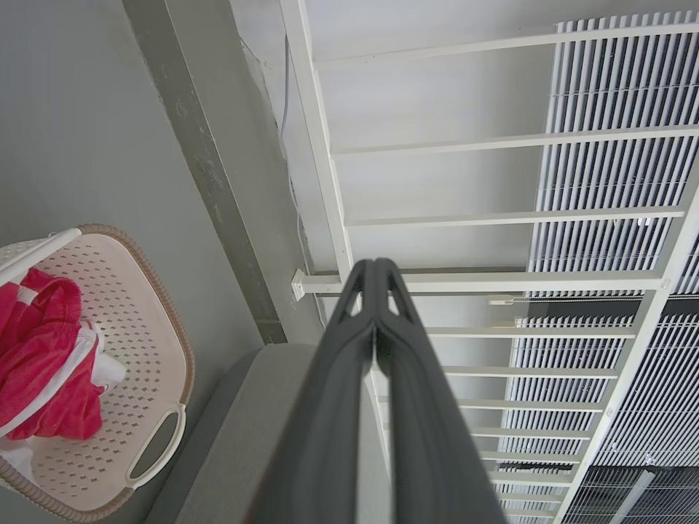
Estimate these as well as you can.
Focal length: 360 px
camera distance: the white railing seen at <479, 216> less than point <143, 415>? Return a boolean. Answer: false
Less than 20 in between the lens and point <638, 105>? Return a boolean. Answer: false
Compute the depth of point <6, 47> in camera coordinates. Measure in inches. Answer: 15.8 in
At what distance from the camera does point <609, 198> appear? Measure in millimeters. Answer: 769 mm
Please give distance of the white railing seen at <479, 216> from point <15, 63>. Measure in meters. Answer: 0.847 m
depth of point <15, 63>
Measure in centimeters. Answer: 41.2 cm
